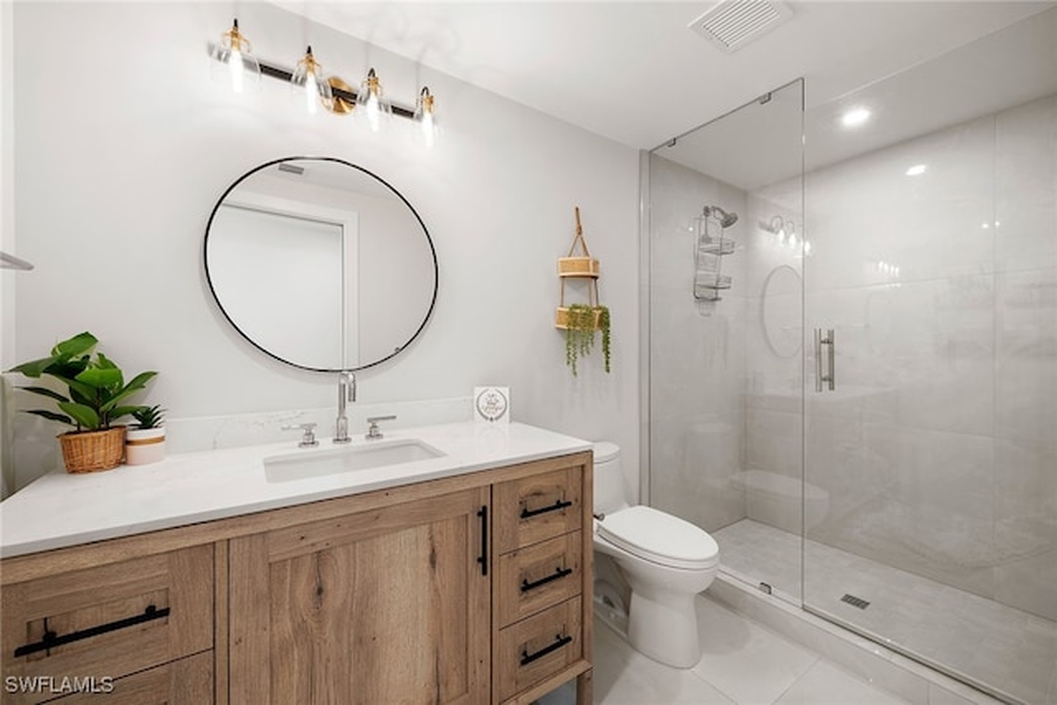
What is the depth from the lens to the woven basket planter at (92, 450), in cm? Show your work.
Edge pixels: (61, 452), (125, 445)
Actual span across the view ≈ 16.4 cm
Span in pixels = √((125 − 61)² + (452 − 445)²) = 64 px
Focal length ≈ 440 px
Depth = focal length × actual span / span in pixels = 440 × 16.4 / 64 = 112.7 cm
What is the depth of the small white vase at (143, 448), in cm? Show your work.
Edge pixels: (125, 446), (166, 446)
Actual span across the view ≈ 11.1 cm
Span in pixels = 166 − 125 = 41 px
Depth = focal length × actual span / span in pixels = 440 × 11.1 / 41 = 119.1 cm
